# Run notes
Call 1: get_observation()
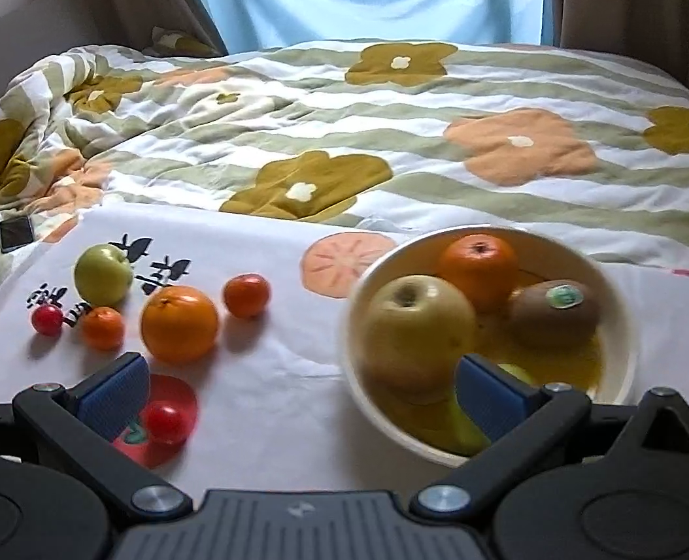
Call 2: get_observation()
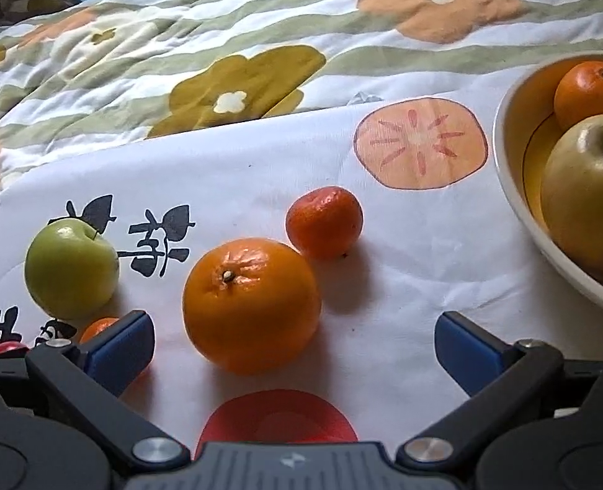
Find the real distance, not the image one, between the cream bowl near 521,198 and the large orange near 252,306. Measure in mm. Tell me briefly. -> About 128 mm apart.
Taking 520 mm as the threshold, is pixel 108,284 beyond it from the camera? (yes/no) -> no
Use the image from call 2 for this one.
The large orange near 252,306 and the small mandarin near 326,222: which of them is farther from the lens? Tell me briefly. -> The small mandarin is more distant.
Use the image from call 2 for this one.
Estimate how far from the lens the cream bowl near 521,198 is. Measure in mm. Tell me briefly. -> That's 194 mm.
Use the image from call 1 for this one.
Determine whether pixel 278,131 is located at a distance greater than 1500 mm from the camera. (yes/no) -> no
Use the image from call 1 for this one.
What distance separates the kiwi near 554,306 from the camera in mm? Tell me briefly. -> The kiwi near 554,306 sits about 295 mm away.
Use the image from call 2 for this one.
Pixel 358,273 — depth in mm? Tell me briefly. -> I'd estimate 230 mm.
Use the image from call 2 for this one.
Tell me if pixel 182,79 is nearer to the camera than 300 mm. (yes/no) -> no
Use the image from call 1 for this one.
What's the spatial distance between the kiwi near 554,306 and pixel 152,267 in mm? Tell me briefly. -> I get 351 mm.
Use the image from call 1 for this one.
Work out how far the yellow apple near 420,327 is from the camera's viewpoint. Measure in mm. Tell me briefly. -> About 276 mm from the camera.
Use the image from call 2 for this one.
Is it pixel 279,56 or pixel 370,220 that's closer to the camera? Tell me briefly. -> It's pixel 370,220.
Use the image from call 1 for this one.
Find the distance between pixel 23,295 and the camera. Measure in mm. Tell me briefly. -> Somewhere near 434 mm.
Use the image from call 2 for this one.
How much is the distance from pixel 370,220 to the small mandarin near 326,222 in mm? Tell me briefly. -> 37 mm or so.
